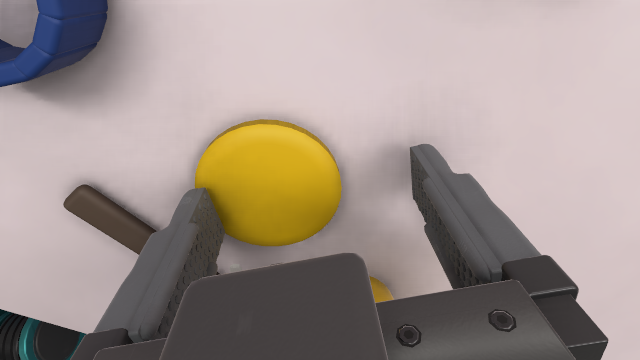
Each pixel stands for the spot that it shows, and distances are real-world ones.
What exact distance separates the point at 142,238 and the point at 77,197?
0.116 feet

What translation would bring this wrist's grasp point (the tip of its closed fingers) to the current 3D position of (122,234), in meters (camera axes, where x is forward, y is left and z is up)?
(0.012, 0.098, -0.023)

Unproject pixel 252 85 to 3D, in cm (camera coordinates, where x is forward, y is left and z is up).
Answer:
(14.2, 2.9, 4.1)

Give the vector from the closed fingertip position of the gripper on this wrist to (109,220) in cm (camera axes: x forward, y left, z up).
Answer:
(0.7, 10.2, -1.5)

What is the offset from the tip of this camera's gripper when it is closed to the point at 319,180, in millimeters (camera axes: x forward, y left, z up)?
(0, -4, 5)

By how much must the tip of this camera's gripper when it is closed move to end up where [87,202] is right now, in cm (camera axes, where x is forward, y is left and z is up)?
(0.1, 10.8, -0.5)

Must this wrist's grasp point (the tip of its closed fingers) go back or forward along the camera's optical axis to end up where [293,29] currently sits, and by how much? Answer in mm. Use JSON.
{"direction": "back", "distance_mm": 27}

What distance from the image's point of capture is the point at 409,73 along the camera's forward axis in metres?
0.143

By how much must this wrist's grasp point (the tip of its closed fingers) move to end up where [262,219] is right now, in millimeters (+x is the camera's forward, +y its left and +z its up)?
(10, 25, -15)

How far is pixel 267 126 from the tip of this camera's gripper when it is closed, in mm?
37

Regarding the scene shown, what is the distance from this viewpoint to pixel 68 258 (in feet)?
0.616

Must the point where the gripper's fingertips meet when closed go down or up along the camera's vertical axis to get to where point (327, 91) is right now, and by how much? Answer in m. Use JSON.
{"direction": "up", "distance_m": 0.044}

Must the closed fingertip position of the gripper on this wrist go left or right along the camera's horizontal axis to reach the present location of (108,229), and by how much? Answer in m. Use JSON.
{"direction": "left", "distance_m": 0.104}

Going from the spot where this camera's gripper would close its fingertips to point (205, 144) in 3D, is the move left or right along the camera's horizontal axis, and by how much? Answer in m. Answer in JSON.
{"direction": "left", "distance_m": 0.050}

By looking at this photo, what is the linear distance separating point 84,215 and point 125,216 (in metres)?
0.018

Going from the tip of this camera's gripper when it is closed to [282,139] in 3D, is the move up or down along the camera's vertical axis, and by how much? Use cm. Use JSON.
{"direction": "up", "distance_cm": 2.3}

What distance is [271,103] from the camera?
14.7 cm

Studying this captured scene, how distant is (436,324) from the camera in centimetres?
6.4

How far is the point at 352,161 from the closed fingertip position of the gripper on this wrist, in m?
0.026

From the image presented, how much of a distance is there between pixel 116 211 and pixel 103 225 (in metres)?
0.011
